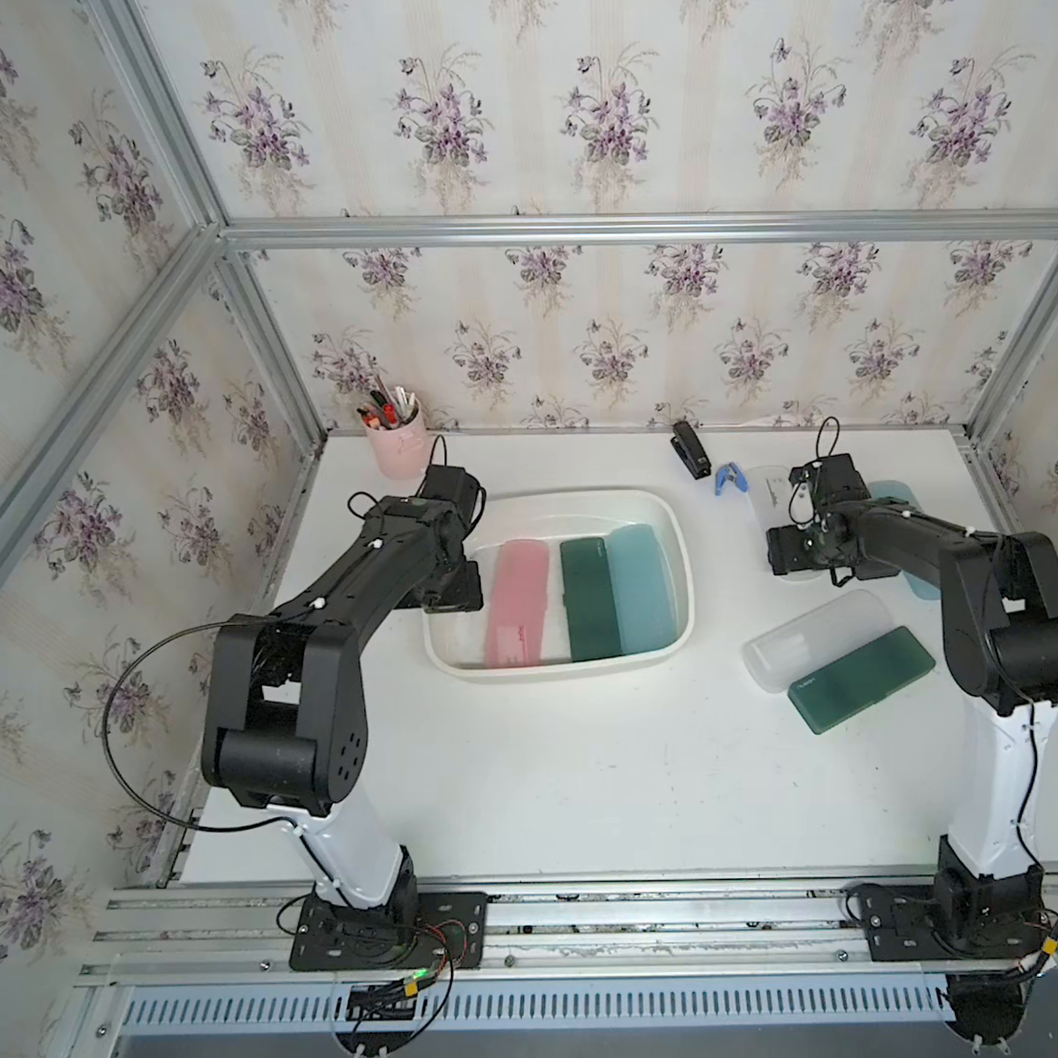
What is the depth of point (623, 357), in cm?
116.8
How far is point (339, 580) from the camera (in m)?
0.55
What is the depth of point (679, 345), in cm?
115.1
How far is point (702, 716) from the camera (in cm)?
90.5
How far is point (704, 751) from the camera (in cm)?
87.9
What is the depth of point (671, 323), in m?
1.12
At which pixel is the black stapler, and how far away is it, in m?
(684, 439), 1.170 m
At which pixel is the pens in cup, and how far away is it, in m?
(380, 412), 1.083 m
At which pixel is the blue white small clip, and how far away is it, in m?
(730, 470), 1.156 m
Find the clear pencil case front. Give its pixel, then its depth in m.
(777, 658), 0.942 m
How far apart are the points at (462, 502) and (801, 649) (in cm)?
49.9
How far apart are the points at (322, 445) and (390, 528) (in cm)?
68.4
